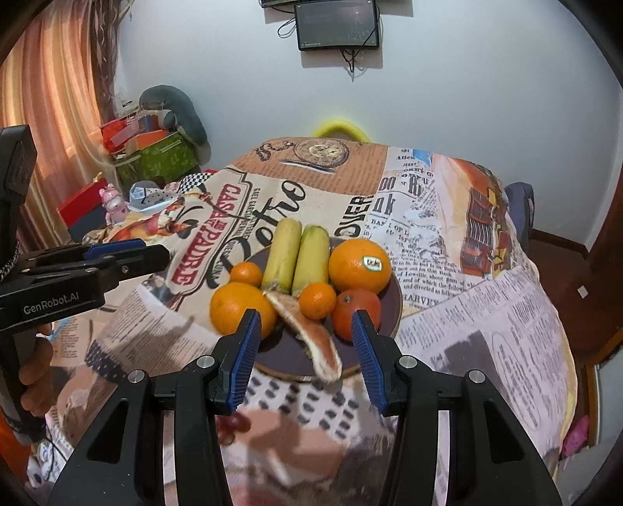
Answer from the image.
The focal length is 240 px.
The surface at (361, 153) has a depth from the camera of 0.527m.
The distance between the lens and the surface at (327, 142) is 0.561m.
As the crow flies, the surface at (271, 362) to the surface at (458, 415) is 0.177m.
Between the surface at (486, 207) and the surface at (271, 362), the object deeper in the scene is the surface at (486, 207).
Measured in 3D, the distance from the surface at (272, 107) to the surface at (361, 153) is 0.940m.
The actual distance between the surface at (440, 140) and the surface at (327, 142) is close to 0.870m.
Along the camera's viewing axis, the surface at (272, 107) is 1.171m out.
